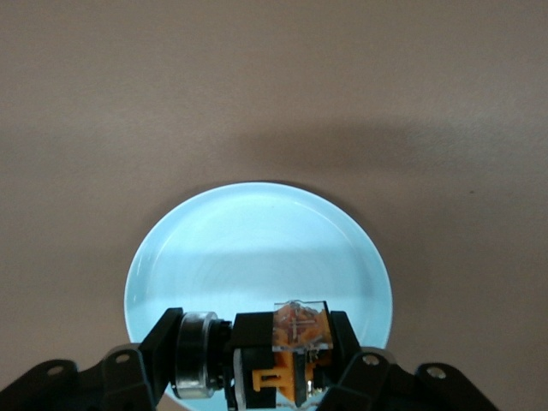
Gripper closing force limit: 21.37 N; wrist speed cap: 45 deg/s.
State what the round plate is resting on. The plate is resting on the plain brownish-grey surface.
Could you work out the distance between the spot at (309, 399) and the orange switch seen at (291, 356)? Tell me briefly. Close to 2.1 cm.
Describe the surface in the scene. It is a plain, smooth, brownish-grey surface with soft shadows across it.
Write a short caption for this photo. A black gripper holds a small black, silver and orange part near a pale round plate.
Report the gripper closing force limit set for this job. The gripper closing force limit is 21.37 N.
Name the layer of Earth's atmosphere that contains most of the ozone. The stratosphere
